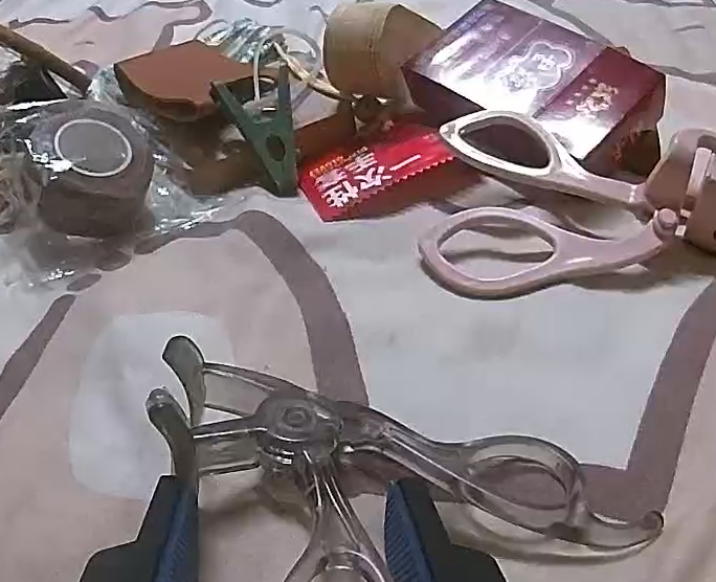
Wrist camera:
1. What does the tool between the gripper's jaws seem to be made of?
It seems to be made of clear, see-through plastic.
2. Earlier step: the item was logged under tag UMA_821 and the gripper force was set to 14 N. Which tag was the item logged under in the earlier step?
The item was logged under tag UMA_821.
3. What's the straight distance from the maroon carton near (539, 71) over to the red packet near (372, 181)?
0.076 meters
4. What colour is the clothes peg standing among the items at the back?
Dark green.
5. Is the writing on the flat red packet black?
No, the writing is white.
